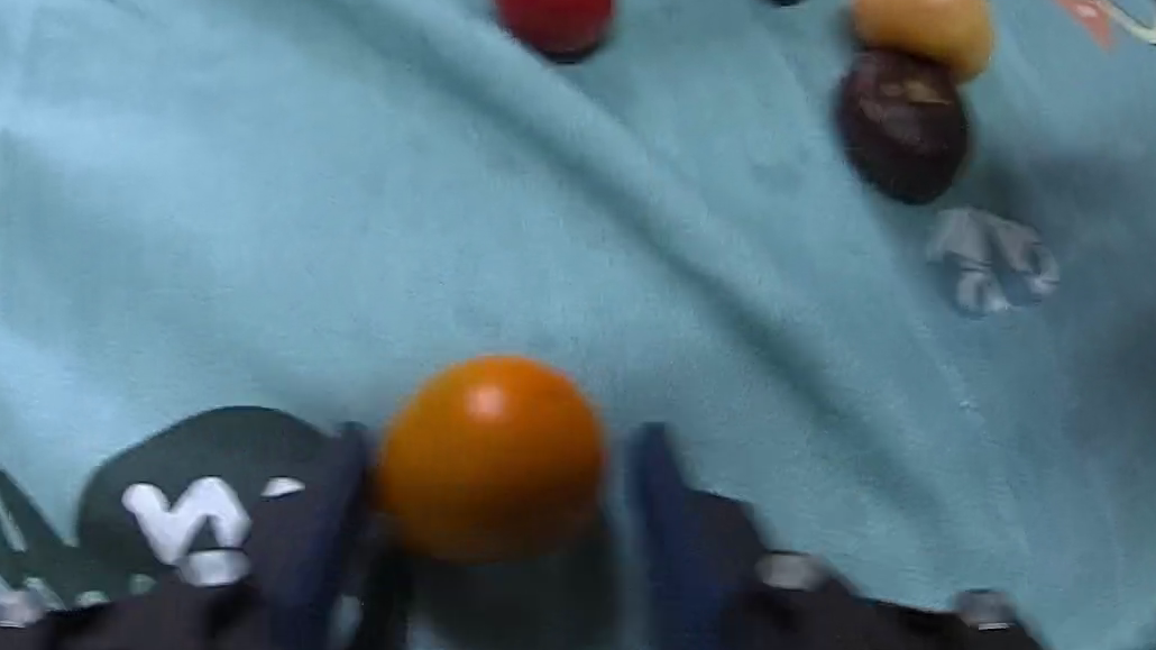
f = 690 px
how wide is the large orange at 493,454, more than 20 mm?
Yes

